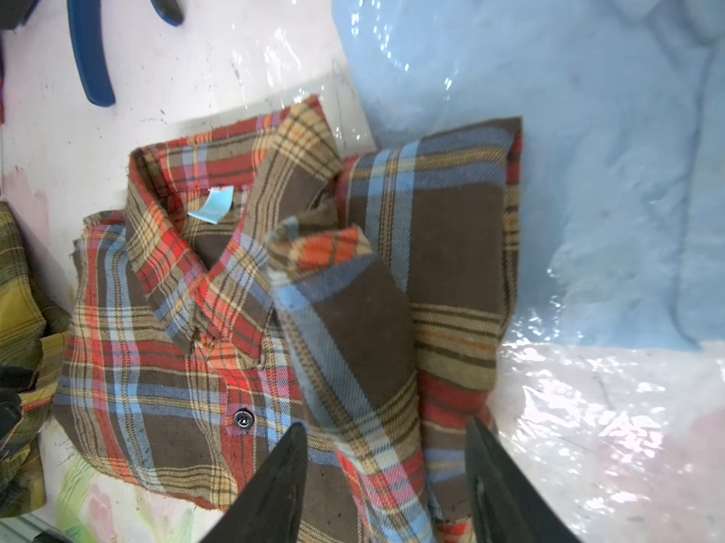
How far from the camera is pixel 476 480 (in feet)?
0.276

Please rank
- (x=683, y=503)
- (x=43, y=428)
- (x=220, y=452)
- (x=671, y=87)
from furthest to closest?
(x=43, y=428) → (x=220, y=452) → (x=683, y=503) → (x=671, y=87)

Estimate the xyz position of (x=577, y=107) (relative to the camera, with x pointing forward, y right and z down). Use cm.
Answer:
(12.5, 9.4, -6.6)

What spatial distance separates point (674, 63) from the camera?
0.113m

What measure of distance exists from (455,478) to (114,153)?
35.2cm

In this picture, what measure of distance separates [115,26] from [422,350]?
1.145 ft

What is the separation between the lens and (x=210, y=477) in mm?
225

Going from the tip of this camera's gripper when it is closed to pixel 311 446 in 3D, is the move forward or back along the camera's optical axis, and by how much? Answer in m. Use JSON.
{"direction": "forward", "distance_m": 0.074}

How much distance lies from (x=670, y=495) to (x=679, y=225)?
122mm

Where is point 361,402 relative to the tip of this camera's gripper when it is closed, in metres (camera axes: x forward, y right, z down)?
(0.006, -0.007, -0.009)

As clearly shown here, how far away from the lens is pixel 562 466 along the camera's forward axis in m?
0.159

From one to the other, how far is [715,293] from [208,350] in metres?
0.259

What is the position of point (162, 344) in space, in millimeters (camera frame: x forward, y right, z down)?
(217, -135, 46)

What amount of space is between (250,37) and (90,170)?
0.690ft

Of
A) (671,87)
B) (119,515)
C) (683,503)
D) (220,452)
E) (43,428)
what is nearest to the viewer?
(671,87)

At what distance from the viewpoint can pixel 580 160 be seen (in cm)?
13.0

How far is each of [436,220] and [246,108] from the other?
0.556 feet

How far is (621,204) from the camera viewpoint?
0.418 ft

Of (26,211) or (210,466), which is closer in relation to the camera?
(210,466)

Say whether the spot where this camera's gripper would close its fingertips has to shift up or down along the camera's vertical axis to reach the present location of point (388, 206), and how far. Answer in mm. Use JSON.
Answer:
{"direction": "up", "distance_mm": 76}

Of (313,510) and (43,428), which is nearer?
(313,510)

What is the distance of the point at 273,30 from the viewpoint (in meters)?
0.201

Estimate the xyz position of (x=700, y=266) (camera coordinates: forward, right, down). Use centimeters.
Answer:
(12.2, 14.6, -0.2)

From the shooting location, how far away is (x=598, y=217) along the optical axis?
0.132 meters

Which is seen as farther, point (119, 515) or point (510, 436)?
point (119, 515)

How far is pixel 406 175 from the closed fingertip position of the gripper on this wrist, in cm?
9.4

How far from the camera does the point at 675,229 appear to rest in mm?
122
